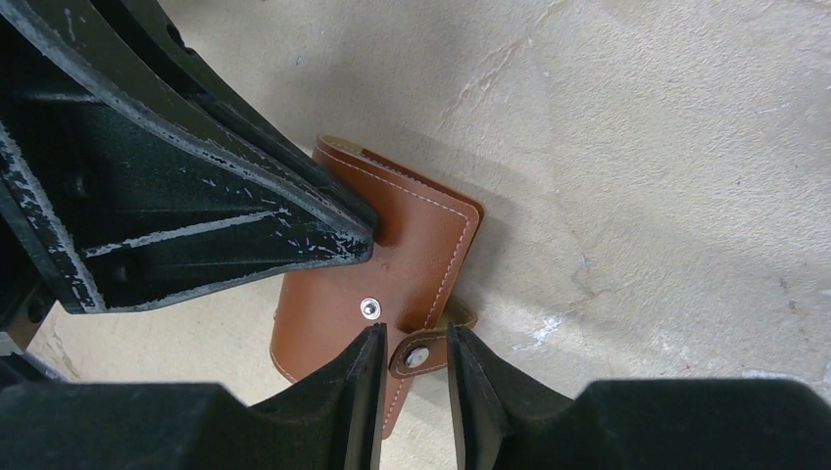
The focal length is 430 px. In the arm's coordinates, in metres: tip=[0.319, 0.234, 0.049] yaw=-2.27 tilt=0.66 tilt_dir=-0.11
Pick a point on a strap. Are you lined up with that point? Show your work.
Strap: at (419, 356)
Going straight down, the gripper lands at: (429, 304)
Gap right in the image: about 0.000 m
Gap up in the image: about -0.018 m
Image right, in the arm's axes = (cos(yaw), sin(yaw)) = (cos(-2.27), sin(-2.27)) = (-0.644, -0.765)
Image up, in the arm's axes = (-sin(yaw), cos(yaw)) = (0.765, -0.644)
Move = gap right * image right + gap up * image up = 0.000 * (-0.644, -0.765) + (-0.018) * (0.765, -0.644) = (-0.014, 0.012) m
Goal = tip + move = (0.319, 0.234) + (-0.014, 0.012) = (0.305, 0.246) m
Distance to move = sqrt((-0.014)^2 + 0.012^2) = 0.018 m
Lined up (within 0.02 m)? 0.018 < 0.02, so yes
